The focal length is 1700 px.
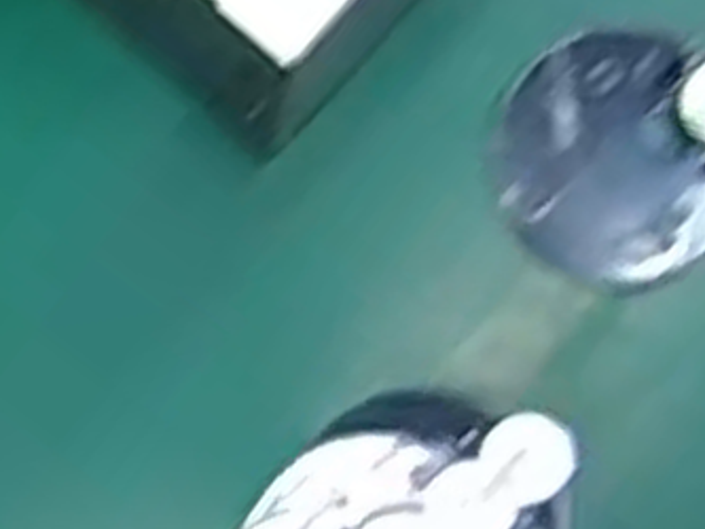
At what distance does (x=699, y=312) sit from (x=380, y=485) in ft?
0.29

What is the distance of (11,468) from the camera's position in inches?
17.11

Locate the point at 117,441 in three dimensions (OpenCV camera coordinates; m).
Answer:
(-0.061, 0.046, 0.439)

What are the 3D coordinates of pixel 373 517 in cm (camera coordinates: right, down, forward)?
(0.5, 5.8, 39.1)

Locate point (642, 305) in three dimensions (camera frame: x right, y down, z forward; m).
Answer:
(0.070, 0.010, 0.414)

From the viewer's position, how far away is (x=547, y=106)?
419mm

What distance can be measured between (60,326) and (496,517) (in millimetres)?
126

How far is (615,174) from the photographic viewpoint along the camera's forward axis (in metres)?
0.42

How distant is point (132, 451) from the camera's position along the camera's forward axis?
0.44m

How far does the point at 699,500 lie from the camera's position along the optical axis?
16.62 inches

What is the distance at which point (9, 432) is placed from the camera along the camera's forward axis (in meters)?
0.43

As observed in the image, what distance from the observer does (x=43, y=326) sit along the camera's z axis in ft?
1.43

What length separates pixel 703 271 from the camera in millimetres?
414

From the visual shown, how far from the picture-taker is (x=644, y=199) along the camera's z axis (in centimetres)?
41.8

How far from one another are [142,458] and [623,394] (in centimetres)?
12.4
